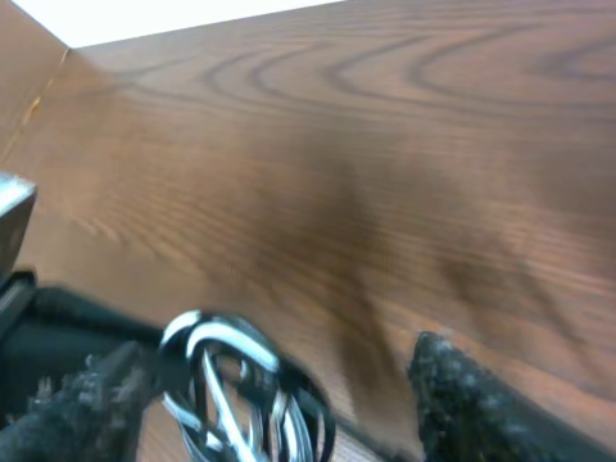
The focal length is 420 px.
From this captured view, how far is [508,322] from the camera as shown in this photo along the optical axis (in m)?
0.28

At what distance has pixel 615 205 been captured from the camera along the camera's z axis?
10.92 inches

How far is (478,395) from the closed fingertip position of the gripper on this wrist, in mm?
44

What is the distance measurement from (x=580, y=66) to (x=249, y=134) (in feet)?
0.99

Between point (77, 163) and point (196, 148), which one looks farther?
point (77, 163)

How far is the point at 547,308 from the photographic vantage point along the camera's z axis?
0.27 meters

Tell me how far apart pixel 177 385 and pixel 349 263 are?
18.3cm

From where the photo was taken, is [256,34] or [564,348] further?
[256,34]

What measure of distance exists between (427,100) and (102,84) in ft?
1.96

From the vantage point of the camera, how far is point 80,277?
0.51 metres

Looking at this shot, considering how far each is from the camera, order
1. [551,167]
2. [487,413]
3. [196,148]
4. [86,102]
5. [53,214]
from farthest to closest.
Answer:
[86,102] > [53,214] > [196,148] > [551,167] > [487,413]

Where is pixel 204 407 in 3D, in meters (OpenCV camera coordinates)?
(-0.053, 0.090, 0.209)

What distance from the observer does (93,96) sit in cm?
70.6

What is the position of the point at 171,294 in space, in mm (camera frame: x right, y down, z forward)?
(-144, 67, 427)

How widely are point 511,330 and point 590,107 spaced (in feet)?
0.55

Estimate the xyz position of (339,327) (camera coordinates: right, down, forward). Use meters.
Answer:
(0.024, 0.075, 0.328)

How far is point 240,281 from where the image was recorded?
1.280 feet

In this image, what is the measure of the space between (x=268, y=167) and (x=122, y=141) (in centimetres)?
29.2

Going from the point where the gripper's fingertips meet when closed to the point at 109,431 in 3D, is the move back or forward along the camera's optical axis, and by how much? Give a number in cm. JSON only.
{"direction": "back", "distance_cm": 1.8}

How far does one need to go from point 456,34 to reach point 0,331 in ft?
1.34

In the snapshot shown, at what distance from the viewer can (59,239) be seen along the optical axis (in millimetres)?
575

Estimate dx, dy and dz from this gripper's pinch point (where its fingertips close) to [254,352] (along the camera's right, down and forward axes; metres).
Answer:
(-0.015, 0.020, 0.091)

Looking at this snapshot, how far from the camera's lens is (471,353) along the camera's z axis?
280mm

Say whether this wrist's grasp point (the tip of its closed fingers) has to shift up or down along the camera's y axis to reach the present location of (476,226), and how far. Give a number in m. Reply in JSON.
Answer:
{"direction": "up", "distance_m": 0.038}

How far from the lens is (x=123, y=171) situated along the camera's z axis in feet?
1.84

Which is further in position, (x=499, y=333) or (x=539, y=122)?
(x=539, y=122)

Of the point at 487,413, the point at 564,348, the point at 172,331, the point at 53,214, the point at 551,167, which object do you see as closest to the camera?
the point at 487,413
